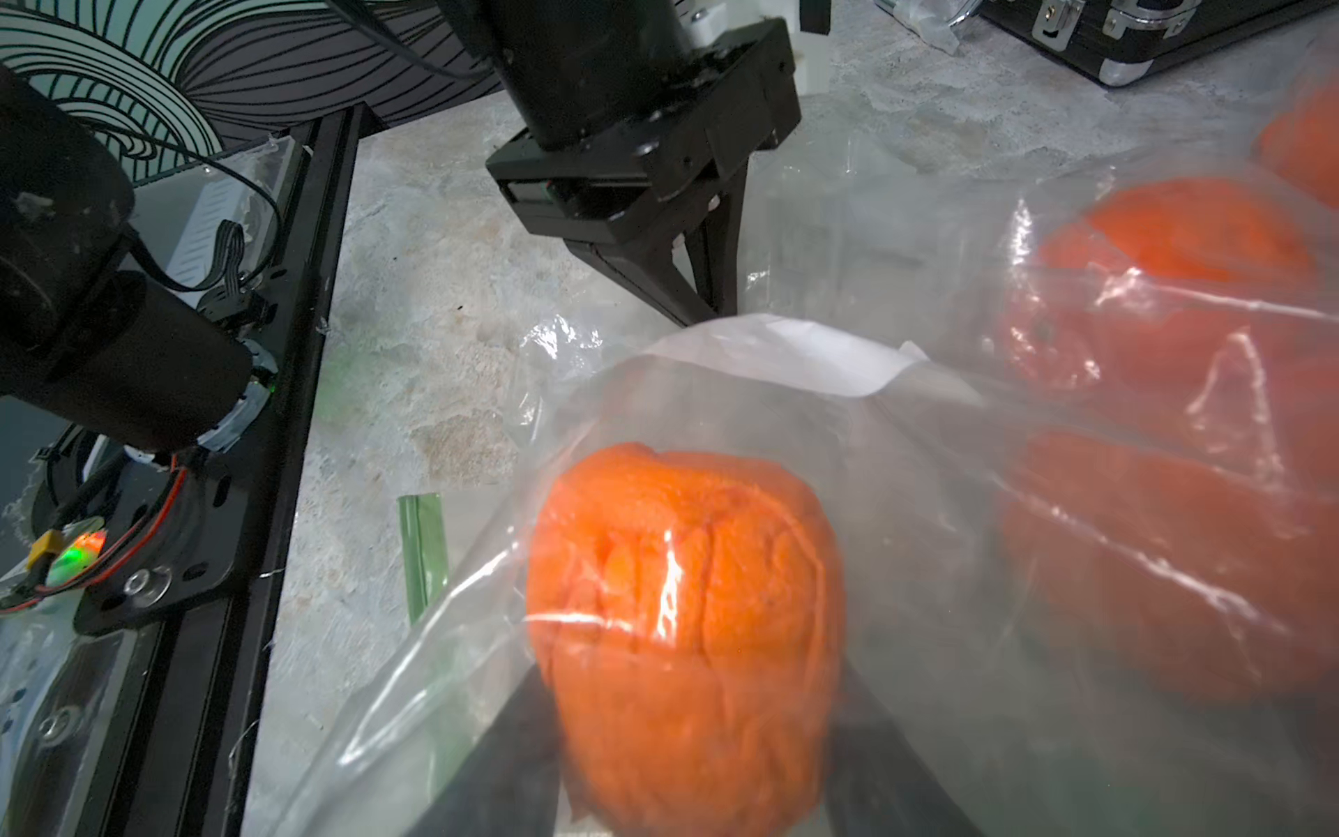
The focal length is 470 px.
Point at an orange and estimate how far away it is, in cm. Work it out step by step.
Location: (685, 600)
Edges: (530, 635), (842, 647)
Apparent size = √((842 − 530)² + (647 − 635)²) = 312 px
Physical size ≈ 5.1 cm
Depth = focal length × physical size ÷ apparent size = 470 × 5.1 ÷ 312 = 7.7 cm
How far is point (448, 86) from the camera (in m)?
0.434
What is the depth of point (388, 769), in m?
0.159
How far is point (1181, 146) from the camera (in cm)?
24.5
